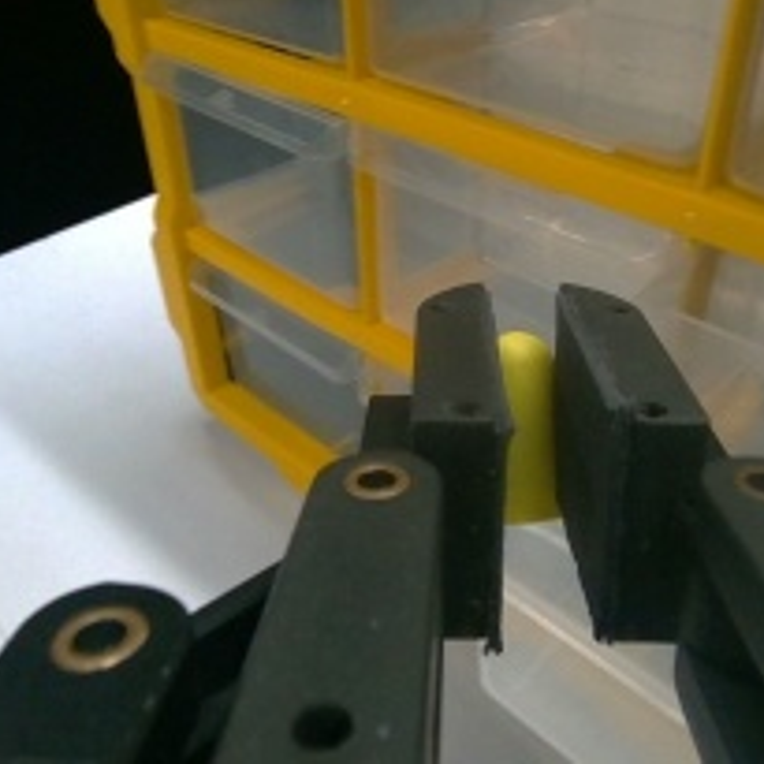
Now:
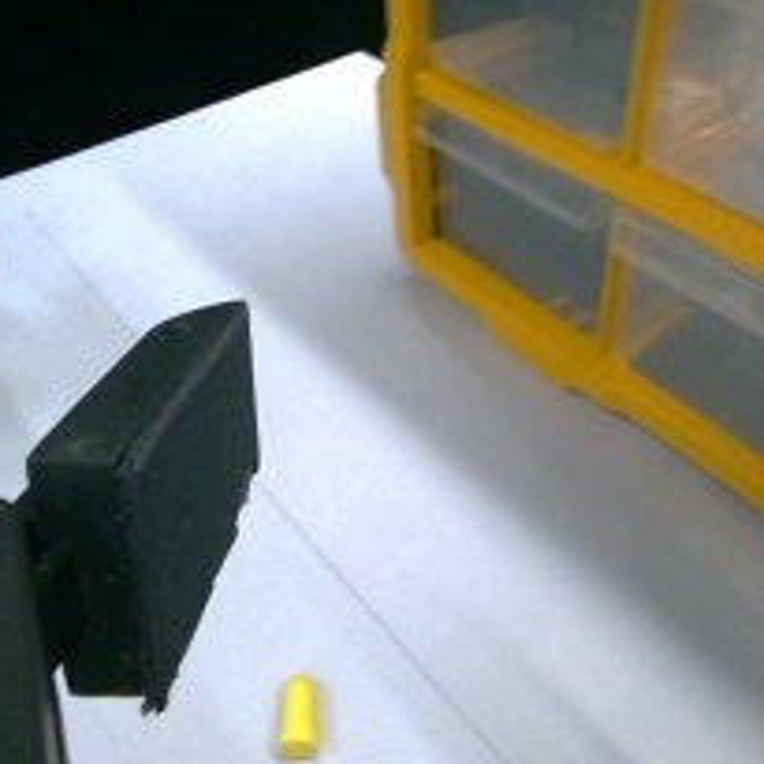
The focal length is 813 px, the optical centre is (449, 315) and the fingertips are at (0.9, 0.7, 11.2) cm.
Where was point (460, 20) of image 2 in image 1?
[225, 173]
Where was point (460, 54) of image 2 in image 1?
[229, 207]
